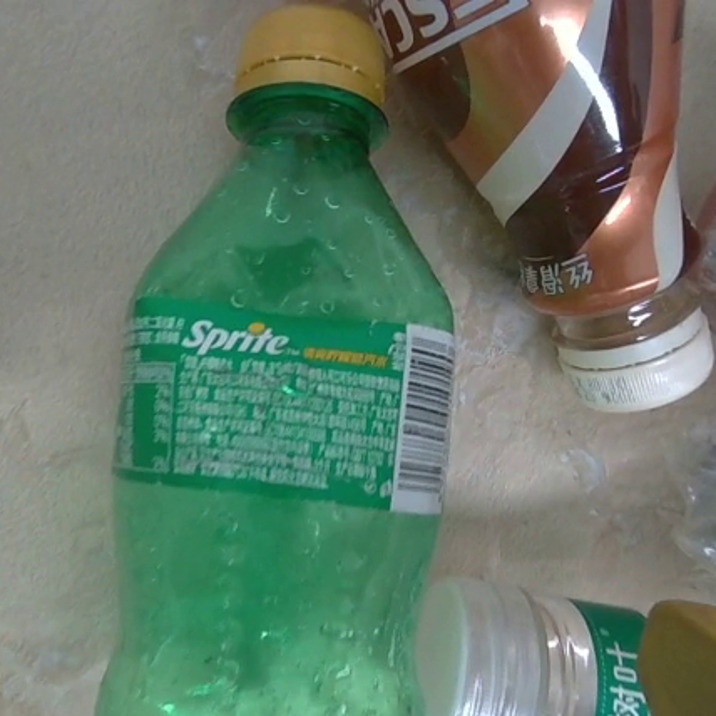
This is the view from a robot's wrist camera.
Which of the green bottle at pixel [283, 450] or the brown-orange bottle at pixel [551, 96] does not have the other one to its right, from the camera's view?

the brown-orange bottle

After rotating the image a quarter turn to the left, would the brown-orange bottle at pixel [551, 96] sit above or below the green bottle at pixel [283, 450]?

above

